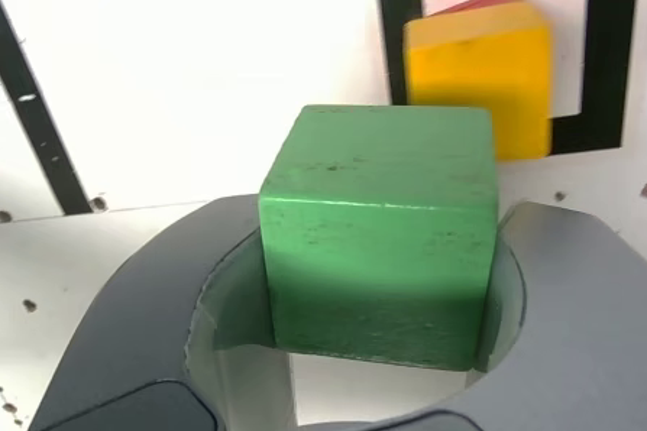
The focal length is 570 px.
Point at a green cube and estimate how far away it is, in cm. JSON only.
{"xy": [381, 230], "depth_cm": 9.6}
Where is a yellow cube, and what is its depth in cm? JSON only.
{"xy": [481, 80], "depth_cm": 16.8}
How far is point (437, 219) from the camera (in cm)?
9.2
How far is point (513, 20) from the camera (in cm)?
16.8
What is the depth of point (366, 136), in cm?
11.3
